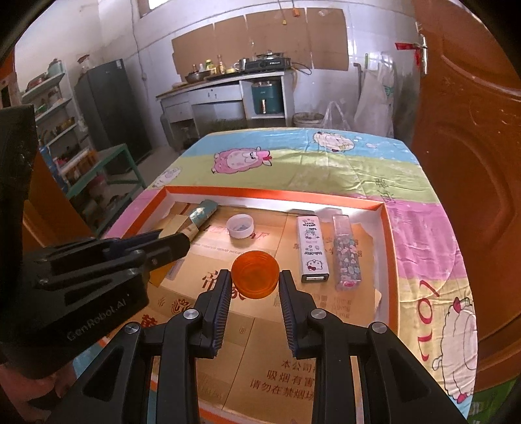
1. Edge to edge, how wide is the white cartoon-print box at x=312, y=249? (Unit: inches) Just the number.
1
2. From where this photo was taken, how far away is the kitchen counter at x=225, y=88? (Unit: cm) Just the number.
129
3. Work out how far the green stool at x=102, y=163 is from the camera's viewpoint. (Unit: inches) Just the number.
42
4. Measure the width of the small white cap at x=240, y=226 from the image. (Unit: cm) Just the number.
3
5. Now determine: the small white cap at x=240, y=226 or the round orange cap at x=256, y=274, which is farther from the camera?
small white cap
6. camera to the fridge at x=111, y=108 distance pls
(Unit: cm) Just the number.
160
